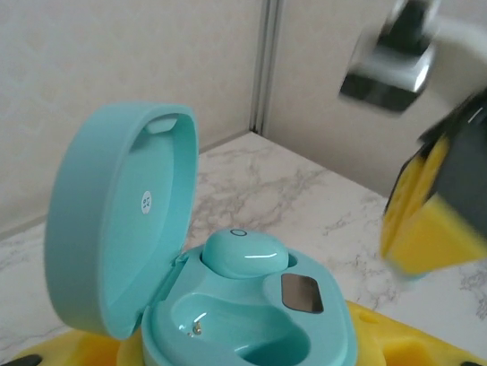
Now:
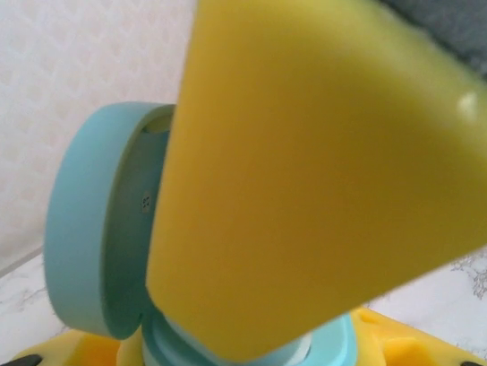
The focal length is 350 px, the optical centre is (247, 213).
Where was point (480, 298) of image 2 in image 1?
[481, 319]
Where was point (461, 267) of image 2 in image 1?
[470, 288]
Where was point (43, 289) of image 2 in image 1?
hidden
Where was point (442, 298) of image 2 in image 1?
[446, 312]
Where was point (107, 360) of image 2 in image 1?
moved
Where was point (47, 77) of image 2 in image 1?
[117, 42]
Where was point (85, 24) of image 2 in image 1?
out of view
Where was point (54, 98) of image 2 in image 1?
[119, 62]
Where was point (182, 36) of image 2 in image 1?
[243, 18]
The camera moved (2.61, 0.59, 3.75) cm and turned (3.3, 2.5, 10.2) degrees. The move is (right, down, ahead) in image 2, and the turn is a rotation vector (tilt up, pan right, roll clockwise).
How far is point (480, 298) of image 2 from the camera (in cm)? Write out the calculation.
Same point in image 1: (481, 319)
Lens distortion: small
With the camera's turn undone = (481, 319) rotated by (-3.3, -2.5, -10.2) degrees = (479, 296)
Shift in y = 296 - 298 = -2 px, too small to triangulate
Estimated depth: about 47.4 cm
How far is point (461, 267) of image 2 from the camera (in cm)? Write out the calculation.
Same point in image 1: (470, 288)
Lens distortion: small
With the camera's turn undone = (470, 288) rotated by (-3.3, -2.5, -10.2) degrees = (463, 268)
Shift in x = 463 - 461 = 2 px, too small to triangulate
Estimated depth: about 52.1 cm
